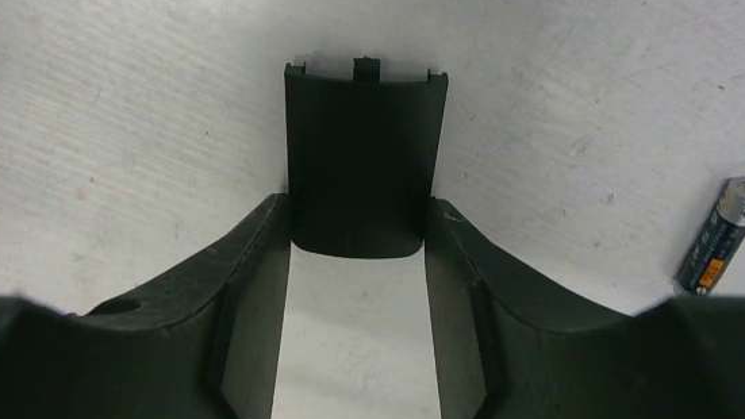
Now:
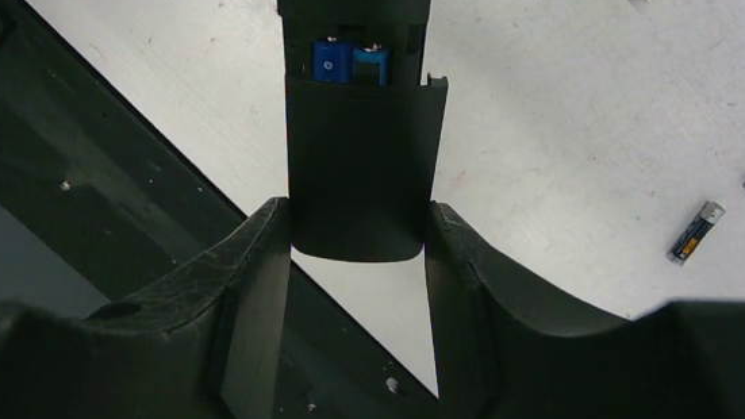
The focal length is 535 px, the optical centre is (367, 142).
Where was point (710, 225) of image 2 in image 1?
[743, 229]
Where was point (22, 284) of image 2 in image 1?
out of view
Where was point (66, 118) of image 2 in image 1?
out of view
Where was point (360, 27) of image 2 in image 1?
moved
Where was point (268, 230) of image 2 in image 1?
on the gripper
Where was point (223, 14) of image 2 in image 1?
out of view
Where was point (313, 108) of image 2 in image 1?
moved
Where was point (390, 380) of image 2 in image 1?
out of view
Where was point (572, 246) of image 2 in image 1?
hidden
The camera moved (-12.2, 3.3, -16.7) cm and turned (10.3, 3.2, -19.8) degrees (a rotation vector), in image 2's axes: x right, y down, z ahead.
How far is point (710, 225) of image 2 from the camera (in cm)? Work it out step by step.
In image 1: (743, 229)
Lens distortion: small
Without the rotation = (743, 229) rotated by (-10.3, -3.2, 19.8) degrees = (655, 449)
Parallax in y = 449 − 225 = 224 px
Pixels from centre = 449 − 142 = 307 px
Depth = (focal length × move down − pixels from centre × move ahead) ÷ parallax = (535 × 3.3 − 307 × (-16.7)) ÷ 224 = (1765.5 − (-5126.9)) ÷ 224 = 6892.4 ÷ 224 = 30.8 cm
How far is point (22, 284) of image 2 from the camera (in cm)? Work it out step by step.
In image 1: out of view, so can't triangulate
Estimated depth ≈ 40.4 cm
